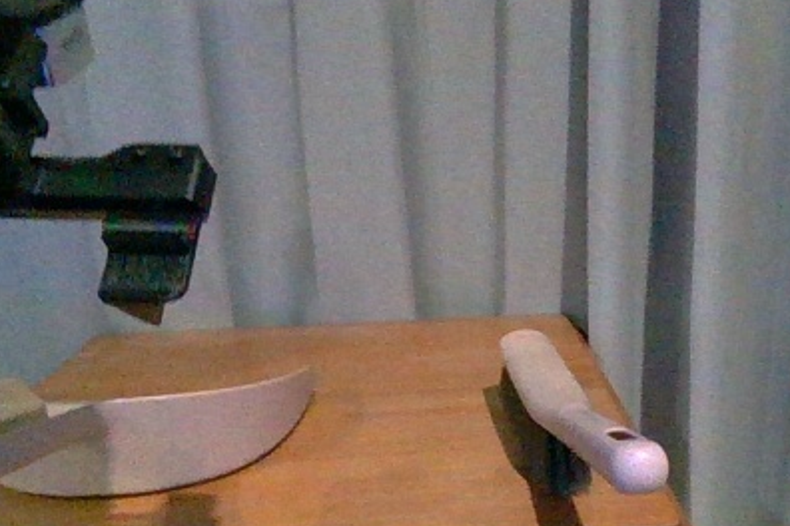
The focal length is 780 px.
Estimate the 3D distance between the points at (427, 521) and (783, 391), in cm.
62.2
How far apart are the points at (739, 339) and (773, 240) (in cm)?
11.1
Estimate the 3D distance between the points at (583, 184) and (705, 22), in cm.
18.4
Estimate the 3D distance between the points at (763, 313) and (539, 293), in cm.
25.1
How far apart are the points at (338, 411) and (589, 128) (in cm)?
33.3
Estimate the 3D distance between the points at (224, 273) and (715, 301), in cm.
51.6
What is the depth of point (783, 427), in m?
0.85
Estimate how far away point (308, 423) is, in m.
0.60
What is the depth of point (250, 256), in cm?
75.9
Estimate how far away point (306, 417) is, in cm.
59.3
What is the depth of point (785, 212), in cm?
83.4
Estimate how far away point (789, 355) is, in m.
0.84
